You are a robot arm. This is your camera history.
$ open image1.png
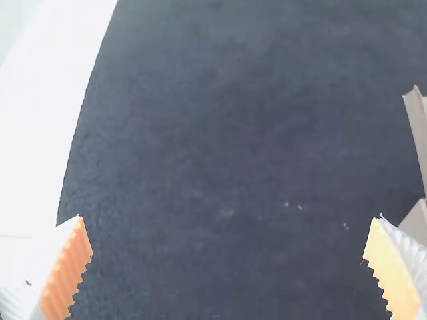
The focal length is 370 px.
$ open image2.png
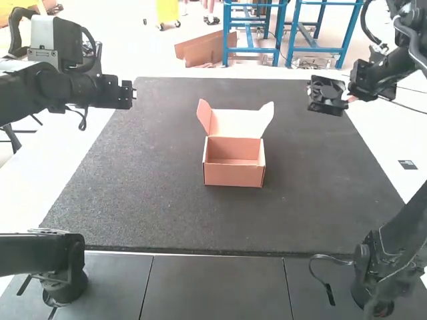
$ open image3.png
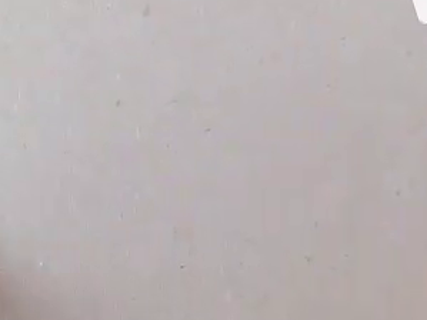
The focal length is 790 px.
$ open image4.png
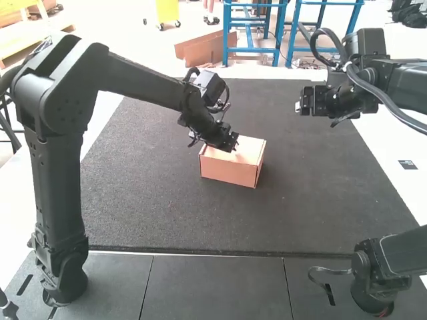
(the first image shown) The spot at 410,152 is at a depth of 18.9 inches.
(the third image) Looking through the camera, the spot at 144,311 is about 4.8 inches away.
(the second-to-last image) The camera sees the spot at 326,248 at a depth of 4.9 inches.
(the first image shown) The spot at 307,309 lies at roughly 14.2 inches from the camera.
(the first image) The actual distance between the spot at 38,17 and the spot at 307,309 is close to 35.2 inches.
